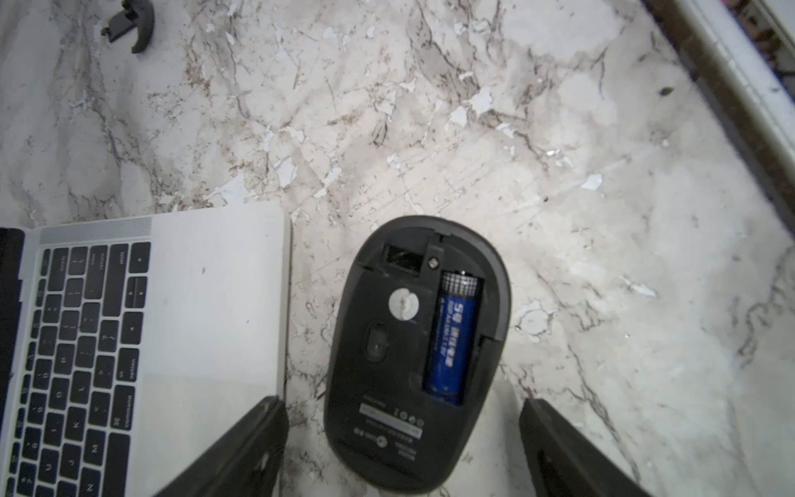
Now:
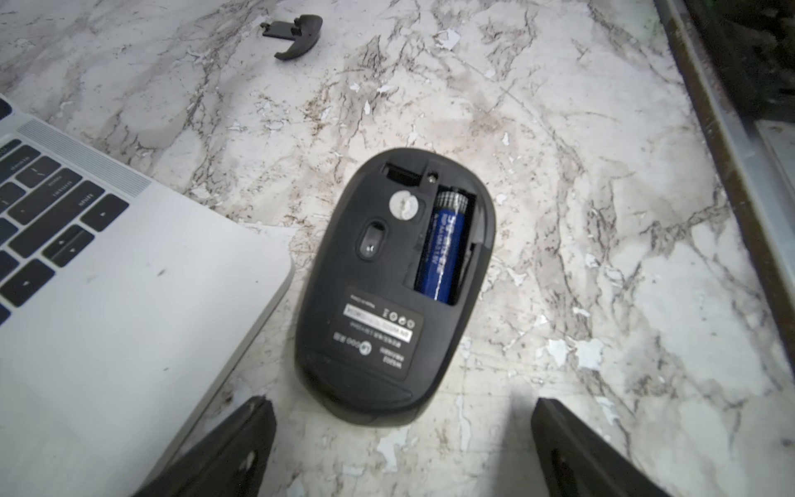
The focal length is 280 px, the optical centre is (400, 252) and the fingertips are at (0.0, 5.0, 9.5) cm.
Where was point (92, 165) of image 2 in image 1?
[105, 232]
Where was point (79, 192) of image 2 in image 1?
[114, 255]
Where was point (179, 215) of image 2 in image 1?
[184, 226]
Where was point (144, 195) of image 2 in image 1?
[154, 228]
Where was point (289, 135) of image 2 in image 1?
[191, 110]
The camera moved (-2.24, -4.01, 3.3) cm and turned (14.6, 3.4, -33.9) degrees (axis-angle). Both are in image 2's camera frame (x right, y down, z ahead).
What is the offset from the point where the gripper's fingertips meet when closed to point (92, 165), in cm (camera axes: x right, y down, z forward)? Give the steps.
In image 1: (105, 232)
Lens distortion: small, but non-square pixels can throw off triangulation
Depth by eye ≈ 15.1 cm
Right of the camera ≈ -16.8 cm
Down from the camera ≈ -4.5 cm
From the fingertips = (right, down, depth) - fingertips = (-16.8, -4.5, 15.1) - (0.0, 5.0, 9.5) = (-16.8, -9.5, 5.6) cm
If I closed now, would that point be between the fingertips? no
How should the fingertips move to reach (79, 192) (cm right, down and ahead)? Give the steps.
In image 1: (114, 255)
Lens distortion: small, but non-square pixels can throw off triangulation
Depth by eye ≈ 14.3 cm
Right of the camera ≈ -16.5 cm
Down from the camera ≈ -2.9 cm
From the fingertips = (right, down, depth) - fingertips = (-16.5, -2.9, 14.3) - (0.0, 5.0, 9.5) = (-16.5, -7.9, 4.8) cm
If I closed now, would that point be between the fingertips? no
